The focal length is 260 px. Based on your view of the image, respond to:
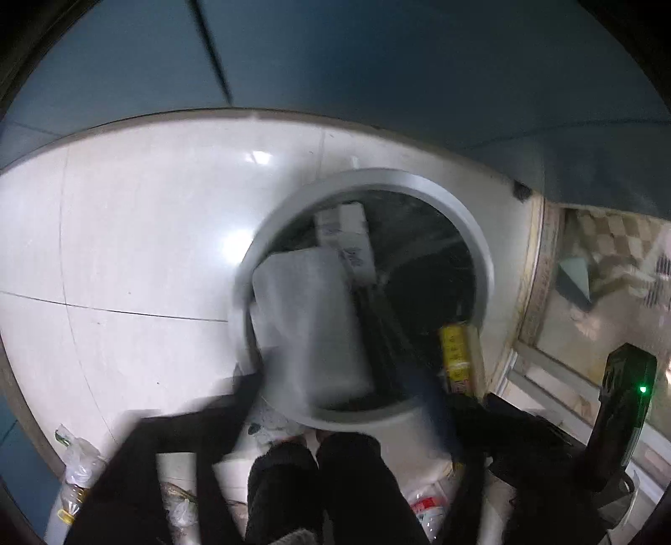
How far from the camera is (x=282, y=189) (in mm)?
433

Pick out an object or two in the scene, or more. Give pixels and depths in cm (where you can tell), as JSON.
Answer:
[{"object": "plastic bottle", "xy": [76, 482]}, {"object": "round white trash bin", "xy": [378, 180], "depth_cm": 21.0}, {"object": "white printed box", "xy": [344, 239], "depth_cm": 25.8}, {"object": "blurred flat white packet", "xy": [306, 327]}]

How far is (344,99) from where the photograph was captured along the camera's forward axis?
0.246 m

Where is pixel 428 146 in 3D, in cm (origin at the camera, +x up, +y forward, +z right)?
(29.6, 46.3, 19.4)

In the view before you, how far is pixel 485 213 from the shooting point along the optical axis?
0.526m

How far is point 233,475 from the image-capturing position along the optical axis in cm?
55.7

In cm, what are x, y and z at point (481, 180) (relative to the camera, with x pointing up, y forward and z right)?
(25.3, 50.4, 34.3)

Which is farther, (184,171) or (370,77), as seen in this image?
(184,171)

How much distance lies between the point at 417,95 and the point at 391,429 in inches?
29.41

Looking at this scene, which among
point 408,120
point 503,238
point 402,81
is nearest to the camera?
point 402,81

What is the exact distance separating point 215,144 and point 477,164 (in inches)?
22.40

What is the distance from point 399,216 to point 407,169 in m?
0.259

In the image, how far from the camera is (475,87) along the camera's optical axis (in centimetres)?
15.5

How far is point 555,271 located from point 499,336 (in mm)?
263

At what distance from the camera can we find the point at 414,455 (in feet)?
2.308

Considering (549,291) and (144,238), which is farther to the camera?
(549,291)

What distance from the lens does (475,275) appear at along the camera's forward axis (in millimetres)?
251

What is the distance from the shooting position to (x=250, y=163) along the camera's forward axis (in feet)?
1.336
